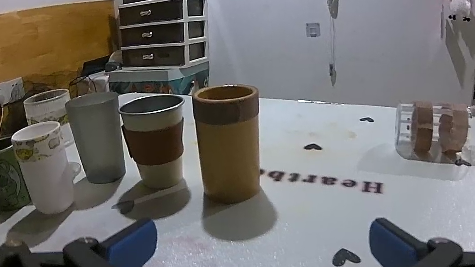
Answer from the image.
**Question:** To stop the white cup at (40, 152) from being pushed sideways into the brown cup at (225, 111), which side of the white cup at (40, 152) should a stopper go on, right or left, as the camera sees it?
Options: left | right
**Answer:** right

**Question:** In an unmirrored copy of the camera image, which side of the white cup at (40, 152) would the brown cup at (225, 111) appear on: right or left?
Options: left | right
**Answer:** right

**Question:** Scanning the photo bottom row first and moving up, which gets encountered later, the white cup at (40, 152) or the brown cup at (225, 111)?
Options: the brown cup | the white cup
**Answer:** the brown cup

